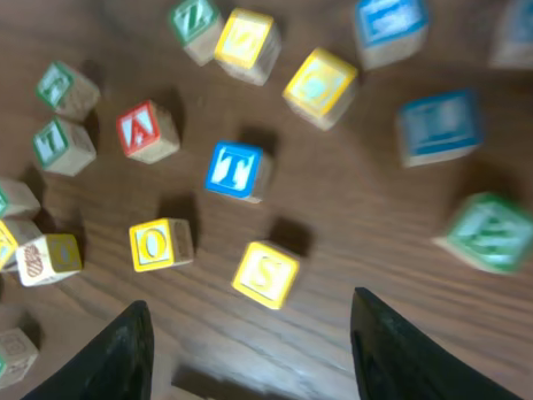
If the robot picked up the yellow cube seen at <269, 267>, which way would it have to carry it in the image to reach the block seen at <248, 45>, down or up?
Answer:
up
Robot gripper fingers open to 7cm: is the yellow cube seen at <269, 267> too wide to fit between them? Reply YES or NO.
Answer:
NO
